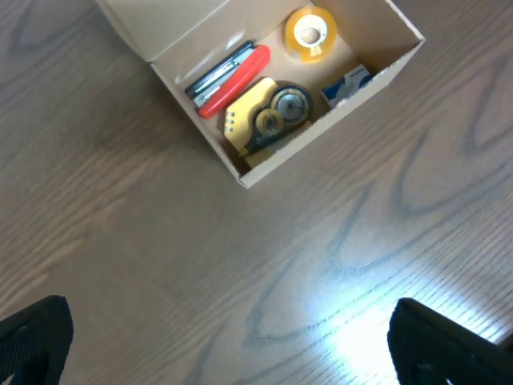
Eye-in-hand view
(1) Robot, is the box near (183,33) under 170 millimeters from your finger tips?
[A] Yes
[B] No
Solution: [B] No
